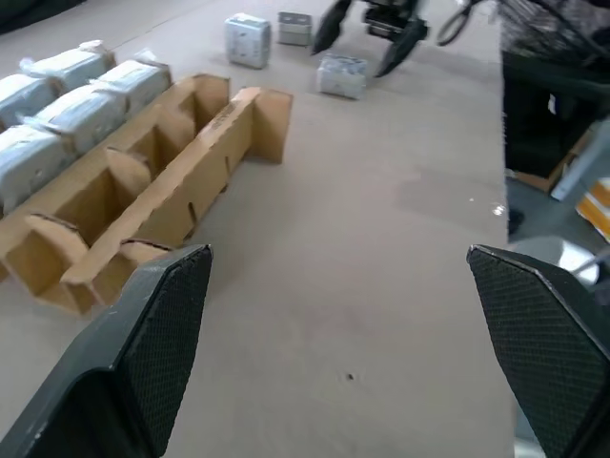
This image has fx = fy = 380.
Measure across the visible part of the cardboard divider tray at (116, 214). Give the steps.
Real size: about 17.4 cm
Edge pixels: (25, 286), (274, 91)
Apparent size = sqrt((274 - 25)^2 + (286 - 91)^2) = 316 px
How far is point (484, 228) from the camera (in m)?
0.242
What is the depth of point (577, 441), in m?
0.062
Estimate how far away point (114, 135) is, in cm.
20.4
